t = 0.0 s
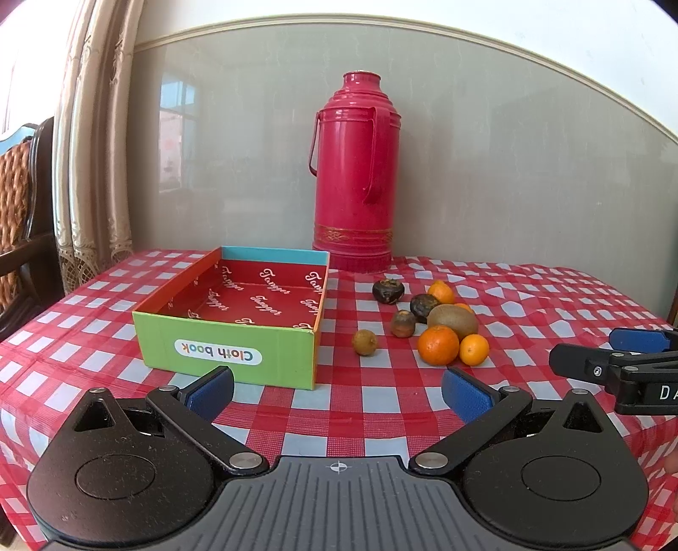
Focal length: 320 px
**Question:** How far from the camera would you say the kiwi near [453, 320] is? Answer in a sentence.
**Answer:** The image puts the kiwi near [453, 320] at a depth of 31.3 cm.

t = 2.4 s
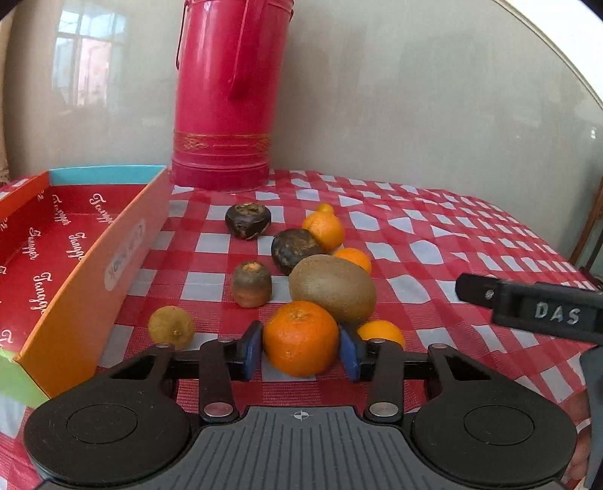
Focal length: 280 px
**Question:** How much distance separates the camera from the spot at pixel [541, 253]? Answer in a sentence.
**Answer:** From the lens, the spot at pixel [541, 253] is about 37.7 cm away.

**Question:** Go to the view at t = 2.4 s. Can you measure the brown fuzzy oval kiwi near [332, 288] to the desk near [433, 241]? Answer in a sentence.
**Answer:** A string stretched from the brown fuzzy oval kiwi near [332, 288] to the desk near [433, 241] would measure 22.6 cm.

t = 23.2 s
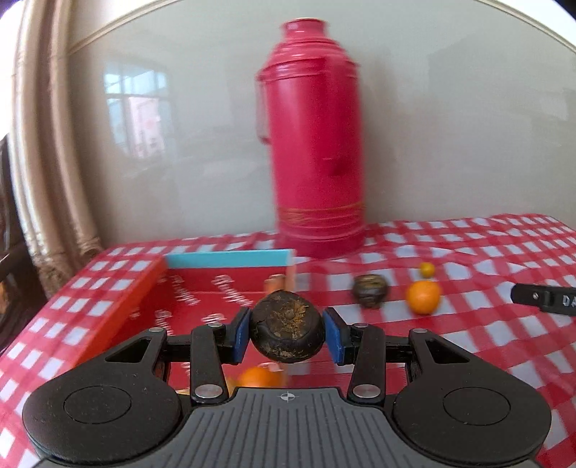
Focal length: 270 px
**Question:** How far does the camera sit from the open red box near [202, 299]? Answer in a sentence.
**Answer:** The range from the camera to the open red box near [202, 299] is 32.4 cm.

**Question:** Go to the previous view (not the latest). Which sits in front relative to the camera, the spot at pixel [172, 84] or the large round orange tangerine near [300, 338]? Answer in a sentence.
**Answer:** Between the spot at pixel [172, 84] and the large round orange tangerine near [300, 338], the one closer to the camera is the large round orange tangerine near [300, 338].

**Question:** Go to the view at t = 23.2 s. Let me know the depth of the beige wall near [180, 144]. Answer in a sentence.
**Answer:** The image puts the beige wall near [180, 144] at a depth of 48.6 cm.

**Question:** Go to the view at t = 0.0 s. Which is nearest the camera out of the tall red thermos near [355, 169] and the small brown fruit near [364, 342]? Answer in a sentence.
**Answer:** The tall red thermos near [355, 169] and the small brown fruit near [364, 342] differ in depth, and the closer of them is the small brown fruit.

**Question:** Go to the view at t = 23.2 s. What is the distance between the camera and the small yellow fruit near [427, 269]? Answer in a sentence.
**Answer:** The small yellow fruit near [427, 269] has a depth from the camera of 31.5 cm.

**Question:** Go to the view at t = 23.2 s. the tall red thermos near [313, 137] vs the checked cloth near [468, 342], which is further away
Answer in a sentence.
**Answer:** Comparing the checked cloth near [468, 342] and the tall red thermos near [313, 137], the more distant object is the tall red thermos.

